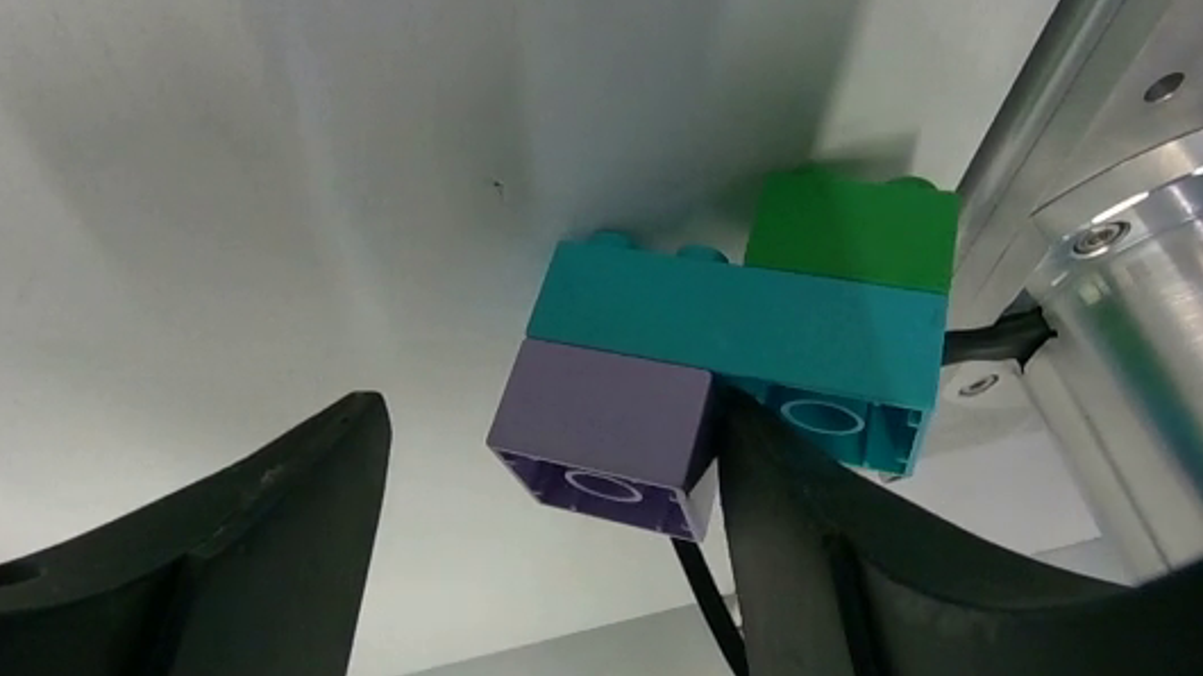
If the robot kept only the left half of the image, would the green brick at (x=827, y=225) still be visible? Answer in JSON. -> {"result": "no"}
To put a marker next to the green brick at (x=827, y=225) on the side nearest the light purple brick at (x=600, y=429), should it go on the left or right of the green brick at (x=827, y=225) in the photo? Answer in JSON. -> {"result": "left"}
If detections are sorted by top-left-origin y in ascending order, which comes first, the green brick at (x=827, y=225) or the light purple brick at (x=600, y=429)? Answer in JSON. -> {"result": "the green brick"}
